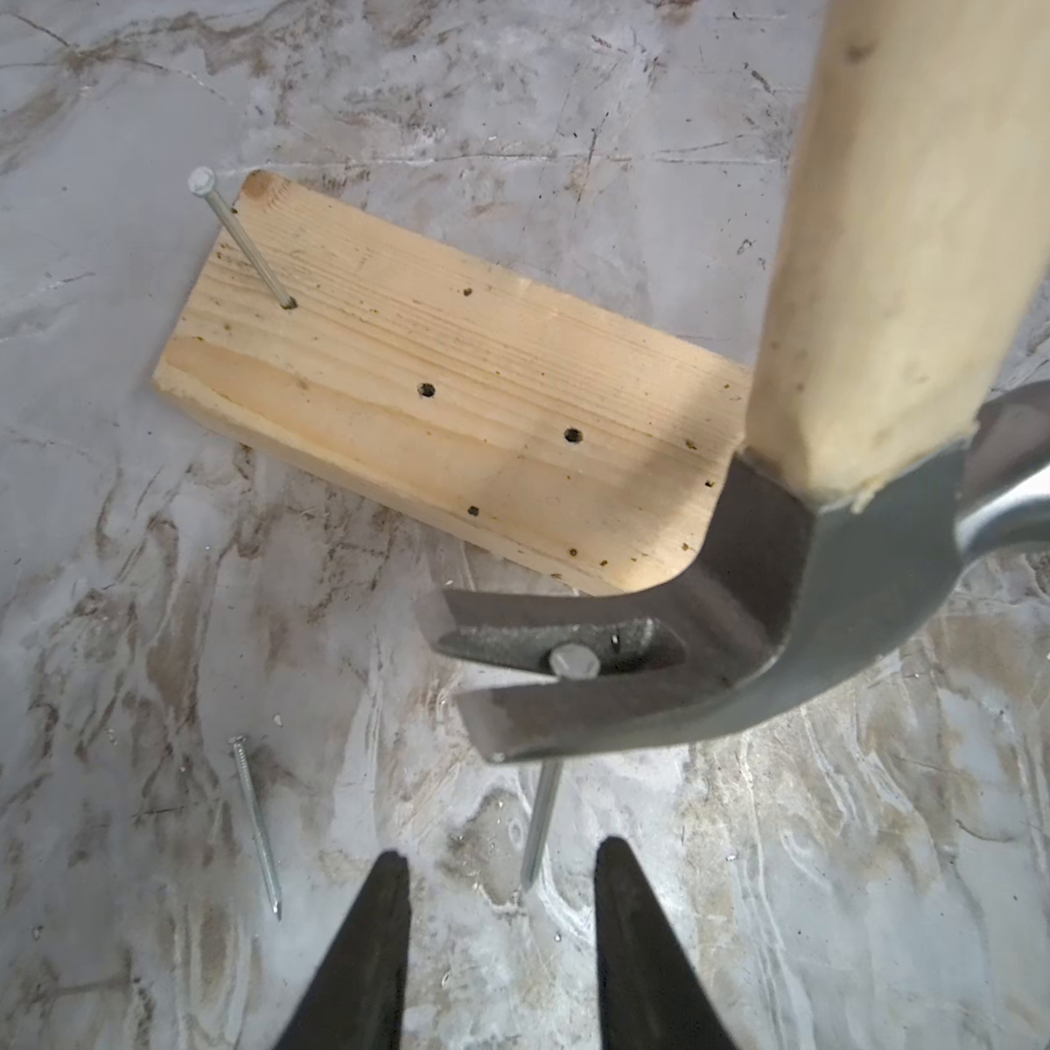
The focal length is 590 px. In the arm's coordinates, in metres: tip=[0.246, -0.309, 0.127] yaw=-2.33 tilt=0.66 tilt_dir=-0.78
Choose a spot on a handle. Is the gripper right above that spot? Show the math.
Handle: pixel (967, 96)
Going straight down, the gripper lands at: (478, 766)
Offset right in the image: about 0.047 m
Offset up in the image: about 0.082 m
Image right, in the arm's axes = (cos(yaw), sin(yaw)) = (cos(-2.33), sin(-2.33)) = (-0.688, -0.725)
Image up, in the arm's axes = (-sin(yaw), cos(yaw)) = (0.725, -0.688)
Move = offset right * image right + offset up * image up = 0.047 * (-0.688, -0.725) + 0.082 * (0.725, -0.688) = (0.027, -0.090) m
New position = tip + move = (0.246, -0.309) + (0.027, -0.090) = (0.273, -0.399) m
Length of the move = sqrt(0.027^2 + (-0.090)^2) = 0.094 m
Lined up (within 0.02 m)? 0.094 >= 0.02, so no
